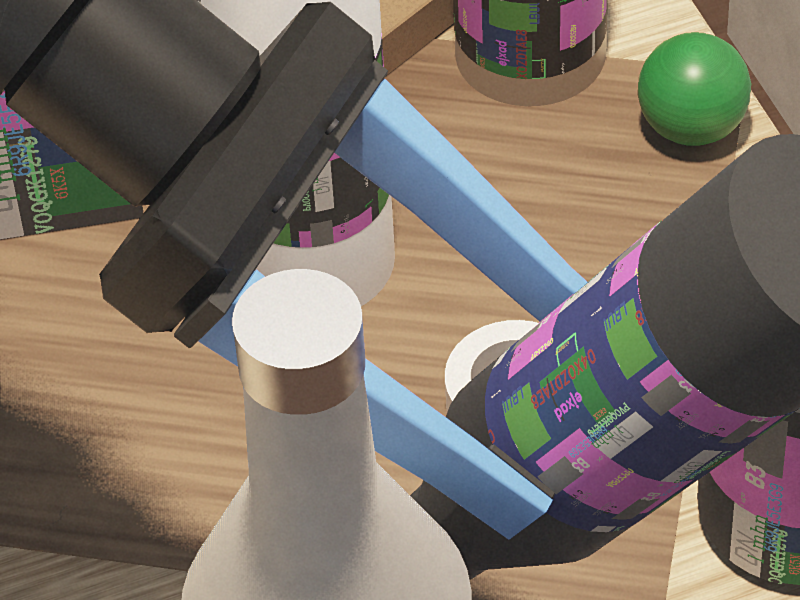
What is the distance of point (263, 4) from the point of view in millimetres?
950

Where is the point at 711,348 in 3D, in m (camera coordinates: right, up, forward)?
(0.077, -0.012, 0.721)

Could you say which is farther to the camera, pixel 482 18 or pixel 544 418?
pixel 482 18

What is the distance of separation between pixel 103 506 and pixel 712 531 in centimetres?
21.1

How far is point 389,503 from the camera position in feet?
2.37

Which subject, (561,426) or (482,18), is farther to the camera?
(482,18)

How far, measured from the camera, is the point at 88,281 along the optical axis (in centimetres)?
107.9

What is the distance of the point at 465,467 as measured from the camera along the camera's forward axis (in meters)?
0.78

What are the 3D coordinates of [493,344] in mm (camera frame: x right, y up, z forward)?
(33, -16, 1027)

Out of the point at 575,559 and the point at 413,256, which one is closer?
the point at 575,559

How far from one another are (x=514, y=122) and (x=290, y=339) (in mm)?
467

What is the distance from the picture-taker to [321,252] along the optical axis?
1.03 meters

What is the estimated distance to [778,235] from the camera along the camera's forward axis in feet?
2.34

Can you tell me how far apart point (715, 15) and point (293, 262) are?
107.8cm

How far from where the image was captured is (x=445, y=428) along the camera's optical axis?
77.2 centimetres

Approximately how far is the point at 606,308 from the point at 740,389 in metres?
0.04

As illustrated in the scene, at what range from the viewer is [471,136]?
1119 millimetres
